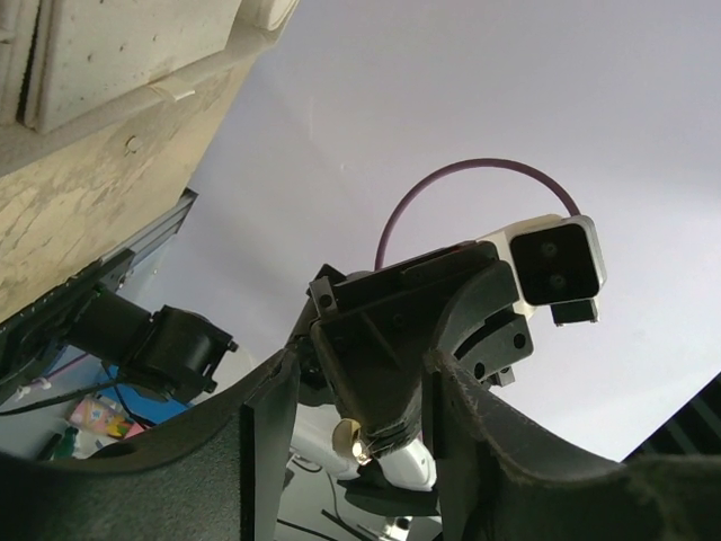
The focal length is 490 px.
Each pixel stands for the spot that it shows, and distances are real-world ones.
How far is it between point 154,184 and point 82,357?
0.249 meters

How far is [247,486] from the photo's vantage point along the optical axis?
89mm

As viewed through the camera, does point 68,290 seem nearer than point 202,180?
Yes

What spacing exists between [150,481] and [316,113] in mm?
694

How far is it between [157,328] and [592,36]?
0.665 m

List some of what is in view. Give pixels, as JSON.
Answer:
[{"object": "tiny gold ring", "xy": [355, 442]}]

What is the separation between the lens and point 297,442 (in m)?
0.508

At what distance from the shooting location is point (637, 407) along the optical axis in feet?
2.812

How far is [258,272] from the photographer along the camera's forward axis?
0.797 m

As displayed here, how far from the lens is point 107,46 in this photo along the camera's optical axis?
0.345 ft

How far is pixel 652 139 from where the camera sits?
0.690m

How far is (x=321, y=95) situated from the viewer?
27.19 inches

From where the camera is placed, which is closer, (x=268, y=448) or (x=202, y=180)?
(x=268, y=448)

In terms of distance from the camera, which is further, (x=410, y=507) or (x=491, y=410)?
(x=410, y=507)

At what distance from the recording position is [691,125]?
0.678 meters

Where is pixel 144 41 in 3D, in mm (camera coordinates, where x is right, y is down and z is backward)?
(-52, -56, -121)

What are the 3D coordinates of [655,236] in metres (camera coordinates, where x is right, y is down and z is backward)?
(0.470, -0.055, -0.739)

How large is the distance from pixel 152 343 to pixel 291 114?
38.3 cm
